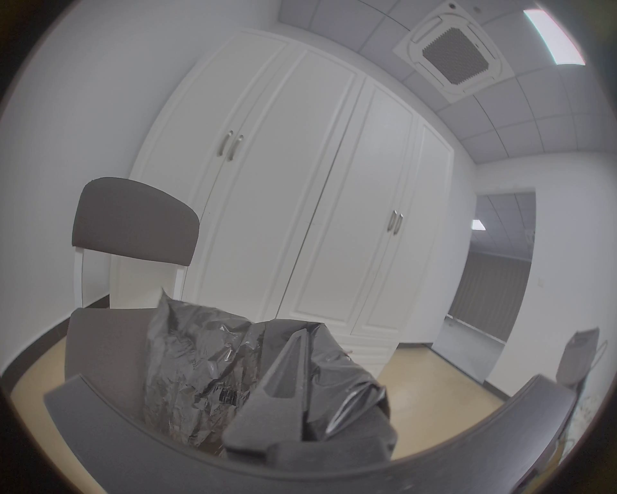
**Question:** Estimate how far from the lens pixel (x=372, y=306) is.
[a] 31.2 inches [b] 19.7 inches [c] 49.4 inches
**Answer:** [a] 31.2 inches

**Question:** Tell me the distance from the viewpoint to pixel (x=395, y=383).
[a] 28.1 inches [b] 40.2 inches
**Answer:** [b] 40.2 inches

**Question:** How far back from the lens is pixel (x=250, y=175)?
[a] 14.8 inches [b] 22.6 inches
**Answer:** [b] 22.6 inches

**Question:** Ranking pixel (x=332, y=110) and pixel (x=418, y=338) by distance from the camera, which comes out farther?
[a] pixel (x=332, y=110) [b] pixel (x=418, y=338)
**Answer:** [b] pixel (x=418, y=338)

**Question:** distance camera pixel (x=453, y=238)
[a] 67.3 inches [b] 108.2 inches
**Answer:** [a] 67.3 inches

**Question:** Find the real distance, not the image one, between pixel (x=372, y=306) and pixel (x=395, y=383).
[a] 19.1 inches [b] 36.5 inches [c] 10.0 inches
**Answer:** [b] 36.5 inches

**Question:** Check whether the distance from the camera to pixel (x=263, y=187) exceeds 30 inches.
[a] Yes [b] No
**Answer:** [b] No

